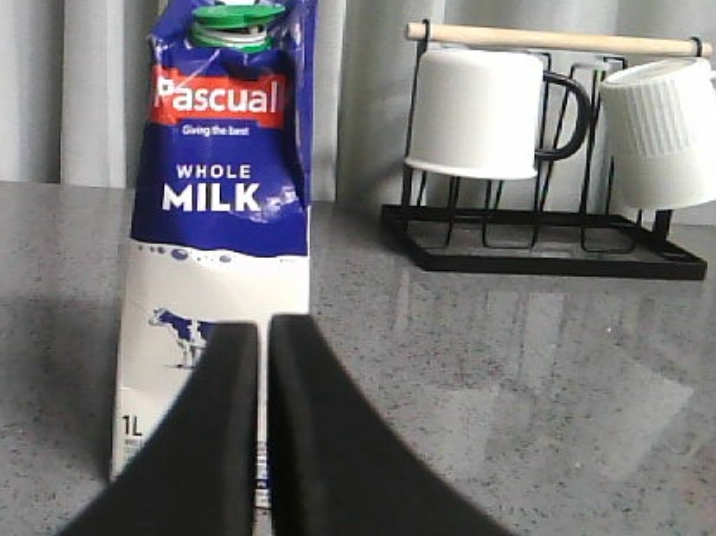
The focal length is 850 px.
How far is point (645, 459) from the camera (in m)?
0.40
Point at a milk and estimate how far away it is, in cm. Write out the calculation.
Pixel: (220, 223)
Edge pixels: (131, 234), (308, 253)
Span in pixels = sqrt((308 - 131)**2 + (253 - 234)**2) = 178 px
Real span ~ 6.6 cm
Distance from the camera = focal length * real span / span in pixels = 850 * 6.6 / 178 = 31.5 cm
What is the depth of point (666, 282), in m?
0.64
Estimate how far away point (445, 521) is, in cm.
7.0
